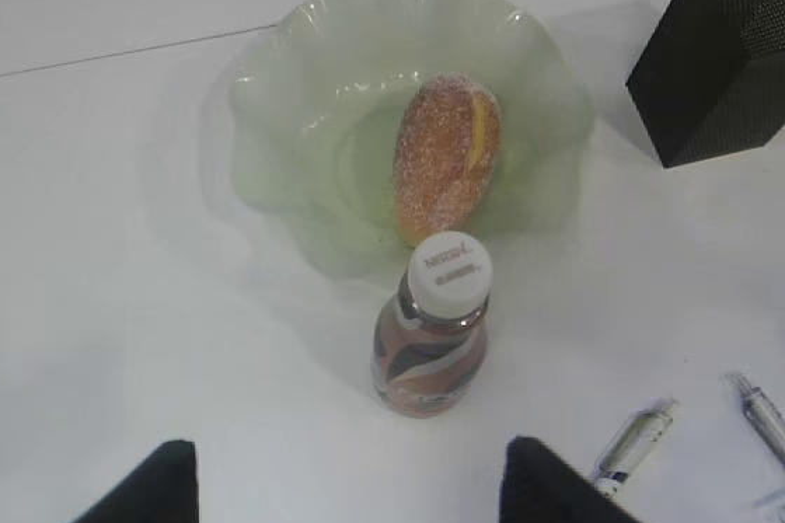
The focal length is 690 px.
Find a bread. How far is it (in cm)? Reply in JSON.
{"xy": [446, 146], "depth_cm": 39.5}
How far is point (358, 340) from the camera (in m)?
0.422
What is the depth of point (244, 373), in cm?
41.6
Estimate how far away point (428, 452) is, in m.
0.398
